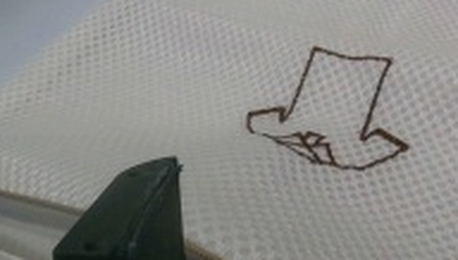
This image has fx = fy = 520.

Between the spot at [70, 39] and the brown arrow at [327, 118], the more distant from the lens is the spot at [70, 39].
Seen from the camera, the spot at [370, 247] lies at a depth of 14.3 cm.
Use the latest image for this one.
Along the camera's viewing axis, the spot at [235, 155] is 18.3 cm out.
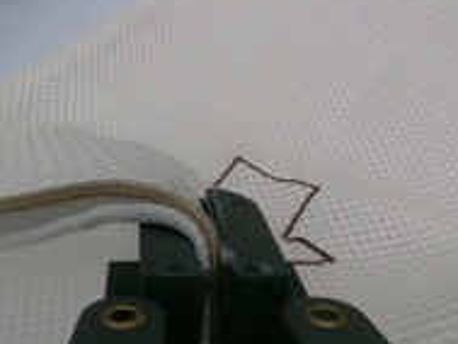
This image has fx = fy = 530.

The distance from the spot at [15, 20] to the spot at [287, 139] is 19.3 cm.
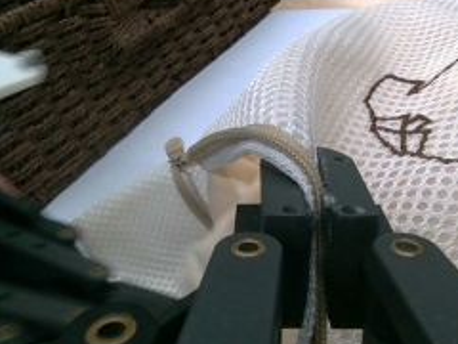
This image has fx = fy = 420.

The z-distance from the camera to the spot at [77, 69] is 30.8 cm.
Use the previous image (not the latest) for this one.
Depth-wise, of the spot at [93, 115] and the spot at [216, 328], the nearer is the spot at [216, 328].
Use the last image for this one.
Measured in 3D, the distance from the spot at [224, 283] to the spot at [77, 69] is 28.1 cm.
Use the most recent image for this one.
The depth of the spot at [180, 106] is 36.1 cm.
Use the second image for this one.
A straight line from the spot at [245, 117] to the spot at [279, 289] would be 16.1 cm long.
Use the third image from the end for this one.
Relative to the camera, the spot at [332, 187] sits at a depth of 16.4 cm.
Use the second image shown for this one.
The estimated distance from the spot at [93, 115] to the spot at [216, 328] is 17.4 cm.
